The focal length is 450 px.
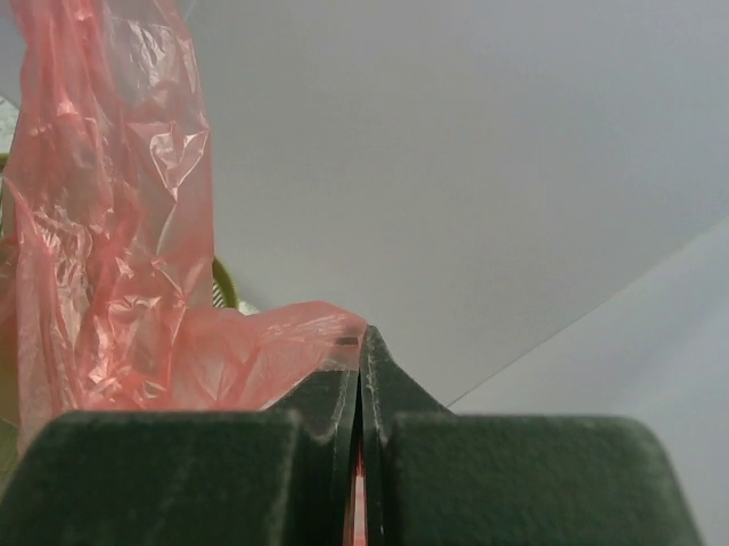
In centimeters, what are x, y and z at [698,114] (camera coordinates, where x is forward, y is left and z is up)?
(58.5, -44.2, 21.7)

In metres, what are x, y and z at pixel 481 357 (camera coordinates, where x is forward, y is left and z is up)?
(0.830, -0.216, -0.148)

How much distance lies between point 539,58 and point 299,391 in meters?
0.663

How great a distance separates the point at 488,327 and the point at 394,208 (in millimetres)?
270

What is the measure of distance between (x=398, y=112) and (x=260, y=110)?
22.6cm

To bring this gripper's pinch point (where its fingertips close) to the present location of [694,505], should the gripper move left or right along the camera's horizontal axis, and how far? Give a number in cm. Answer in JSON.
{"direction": "right", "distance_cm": 29.0}

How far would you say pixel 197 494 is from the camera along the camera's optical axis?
30 mm

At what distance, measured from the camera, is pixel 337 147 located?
0.723 m

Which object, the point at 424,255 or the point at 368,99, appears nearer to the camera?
the point at 368,99

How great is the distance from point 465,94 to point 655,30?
246 mm

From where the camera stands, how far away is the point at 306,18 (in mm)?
650

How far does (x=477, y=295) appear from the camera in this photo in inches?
30.61

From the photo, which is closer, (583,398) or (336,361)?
(336,361)

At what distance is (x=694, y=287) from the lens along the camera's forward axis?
57.6cm

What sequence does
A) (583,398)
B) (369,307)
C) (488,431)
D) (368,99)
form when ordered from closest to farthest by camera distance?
(488,431) → (583,398) → (368,99) → (369,307)

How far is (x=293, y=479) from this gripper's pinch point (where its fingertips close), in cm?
11.4

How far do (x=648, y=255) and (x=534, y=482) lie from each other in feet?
2.525

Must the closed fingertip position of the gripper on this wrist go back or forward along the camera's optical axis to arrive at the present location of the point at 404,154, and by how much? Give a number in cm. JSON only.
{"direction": "forward", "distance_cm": 55.4}

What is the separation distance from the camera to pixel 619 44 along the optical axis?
0.582 m

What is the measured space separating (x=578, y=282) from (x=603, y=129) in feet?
0.785

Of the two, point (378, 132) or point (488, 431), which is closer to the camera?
point (488, 431)

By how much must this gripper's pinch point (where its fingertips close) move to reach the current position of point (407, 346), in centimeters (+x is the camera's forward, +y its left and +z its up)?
(70.9, -8.2, -11.2)

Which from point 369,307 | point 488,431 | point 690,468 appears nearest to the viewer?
point 488,431

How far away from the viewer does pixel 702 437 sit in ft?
1.404

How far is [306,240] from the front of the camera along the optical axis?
811 millimetres

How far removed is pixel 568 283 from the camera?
0.728 metres

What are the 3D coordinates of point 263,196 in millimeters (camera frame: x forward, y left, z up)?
(792, 179, 145)
